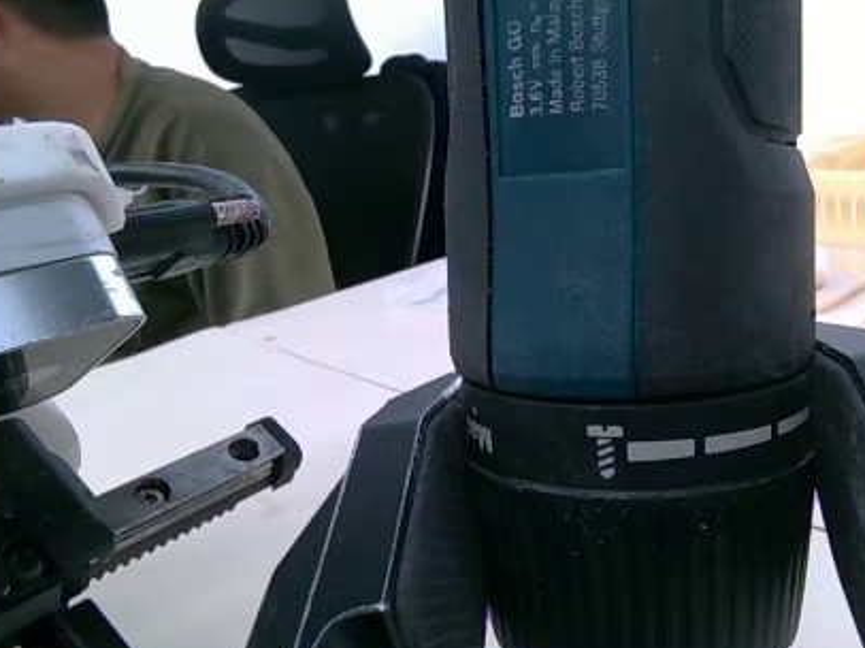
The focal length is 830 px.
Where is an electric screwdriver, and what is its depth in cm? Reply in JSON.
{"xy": [631, 231], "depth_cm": 7.2}
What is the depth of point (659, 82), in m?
0.069
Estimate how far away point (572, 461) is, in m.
0.074
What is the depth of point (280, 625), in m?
0.062
